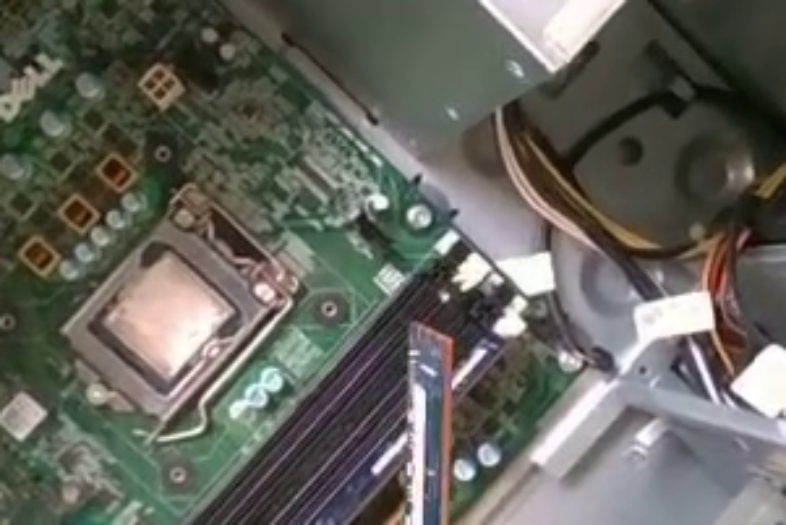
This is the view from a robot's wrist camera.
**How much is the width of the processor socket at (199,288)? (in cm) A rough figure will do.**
5 centimeters

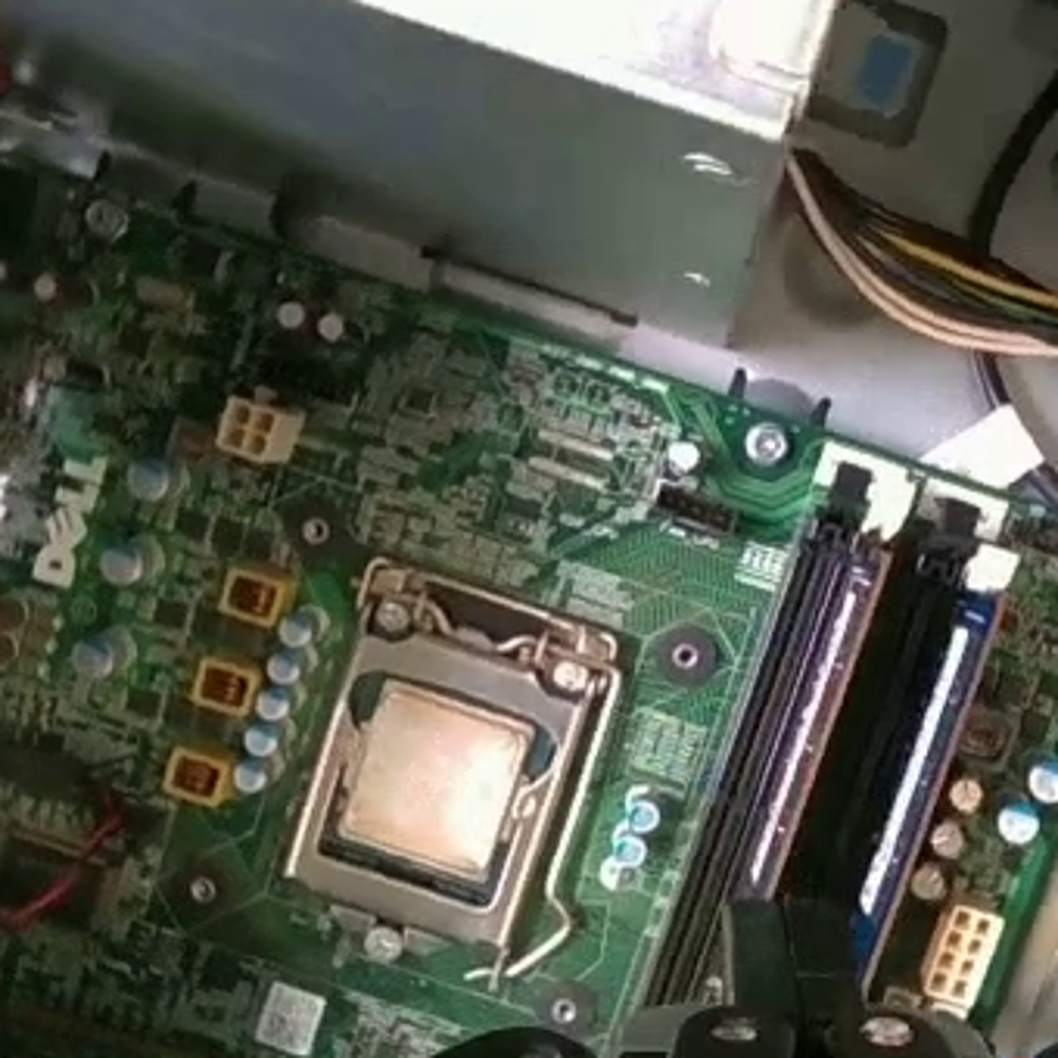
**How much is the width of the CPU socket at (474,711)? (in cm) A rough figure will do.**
5 centimeters

